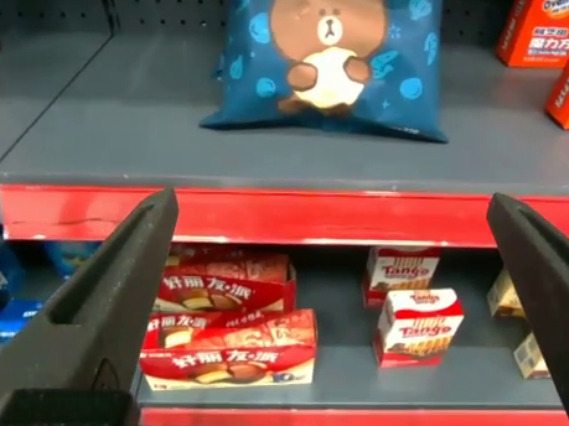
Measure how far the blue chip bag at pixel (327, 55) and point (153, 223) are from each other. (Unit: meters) Best guess: 0.239m.
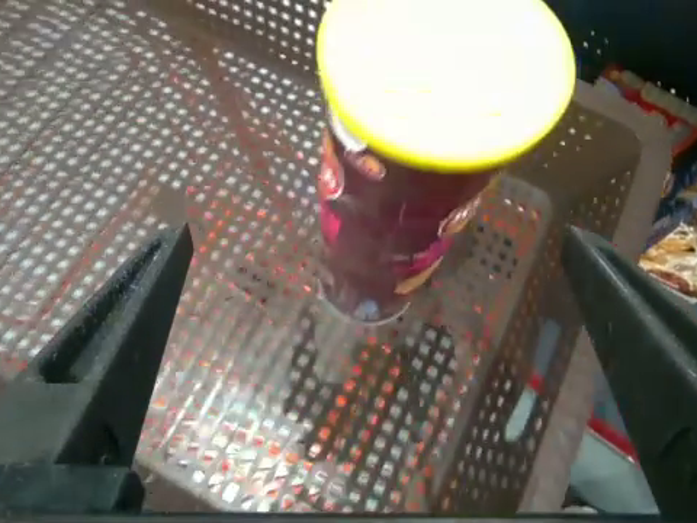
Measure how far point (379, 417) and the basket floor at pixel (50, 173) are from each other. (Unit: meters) Best guess: 0.274m.
